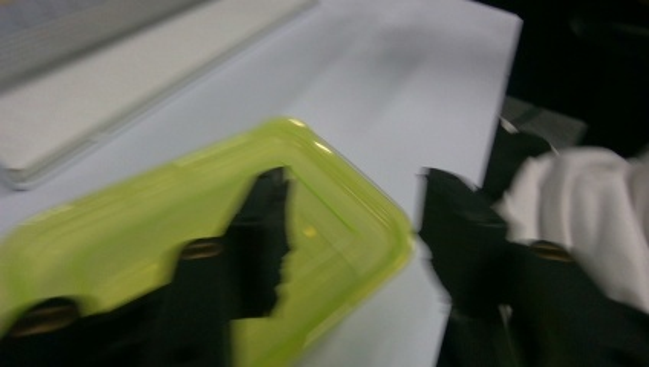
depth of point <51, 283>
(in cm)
16.7

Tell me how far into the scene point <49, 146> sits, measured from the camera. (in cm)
21.0

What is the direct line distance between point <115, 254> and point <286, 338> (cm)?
10.4

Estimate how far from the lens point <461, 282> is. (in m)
0.076

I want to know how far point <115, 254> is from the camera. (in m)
0.181

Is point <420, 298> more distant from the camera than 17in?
No.

